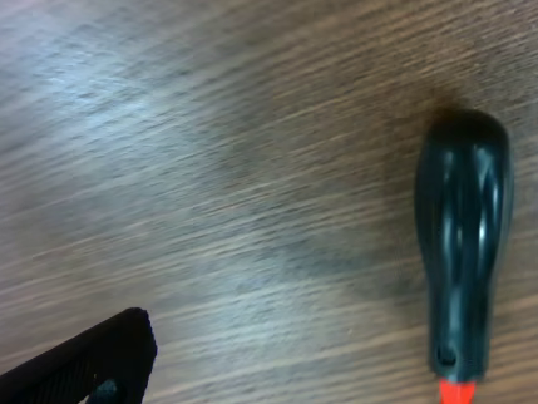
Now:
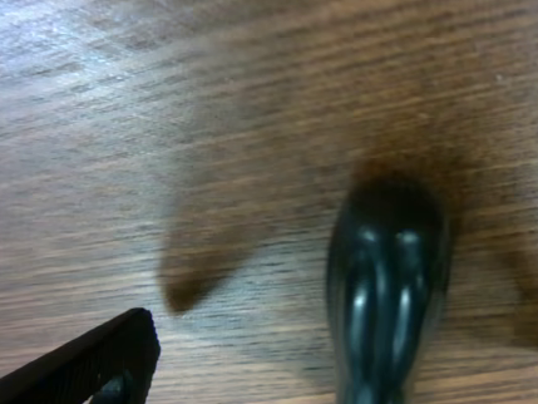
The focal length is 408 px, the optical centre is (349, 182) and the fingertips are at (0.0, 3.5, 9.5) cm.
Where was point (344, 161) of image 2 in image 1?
[417, 111]
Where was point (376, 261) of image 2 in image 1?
[457, 178]
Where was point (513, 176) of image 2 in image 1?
out of view
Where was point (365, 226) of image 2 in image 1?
[445, 151]
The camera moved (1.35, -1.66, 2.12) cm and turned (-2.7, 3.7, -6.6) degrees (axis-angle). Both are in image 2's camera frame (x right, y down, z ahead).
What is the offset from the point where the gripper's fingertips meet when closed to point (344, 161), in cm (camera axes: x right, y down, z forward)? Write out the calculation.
Same point in image 1: (417, 111)
Lens distortion: small
Without the rotation = (417, 111) rotated by (2.7, -3.7, 6.6) degrees = (399, 99)
Shift in y = 99 - 161 = -62 px
Pixels from centre = 99 - 182 = -83 px
Depth = (focal length · move down - pixels from centre · move ahead) / shift = (408 · (-1.66) - (-83) · 2.12) / (-62) = (-677.28 - (-175.96)) / (-62) = -501.32 / (-62) = 8.1 cm
Right of the camera = (x - centre x) · depth / focal length = (344 - 349) · 8.1 / 408 = -0.1 cm
Down from the camera = (y - centre y) · depth / focal length = (161 - 182) · 8.1 / 408 = -0.4 cm
From the fingertips = (right, down, depth) - fingertips = (-0.1, -0.4, 8.1) - (0.0, 3.5, 9.5) = (-0.1, -3.9, -1.4) cm
Between the fingers? no
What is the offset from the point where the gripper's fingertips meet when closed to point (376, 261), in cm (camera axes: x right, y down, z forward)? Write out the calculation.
Same point in image 1: (457, 178)
Lens distortion: small
Without the rotation = (457, 178) rotated by (2.7, -3.7, 6.6) degrees = (430, 170)
Shift in y = 170 - 261 = -91 px
Pixels from centre = 170 - 182 = -12 px
Depth = (focal length · move down - pixels from centre · move ahead) / shift = (408 · (-1.66) - (-12) · 2.12) / (-91) = (-677.28 - (-25.44)) / (-91) = -651.84 / (-91) = 7.2 cm
Right of the camera = (x - centre x) · depth / focal length = (376 - 349) · 7.2 / 408 = 0.5 cm
Down from the camera = (y - centre y) · depth / focal length = (261 - 182) · 7.2 / 408 = 1.4 cm
From the fingertips = (right, down, depth) - fingertips = (0.5, 1.4, 7.2) - (0.0, 3.5, 9.5) = (0.5, -2.1, -2.3) cm
Between the fingers? no
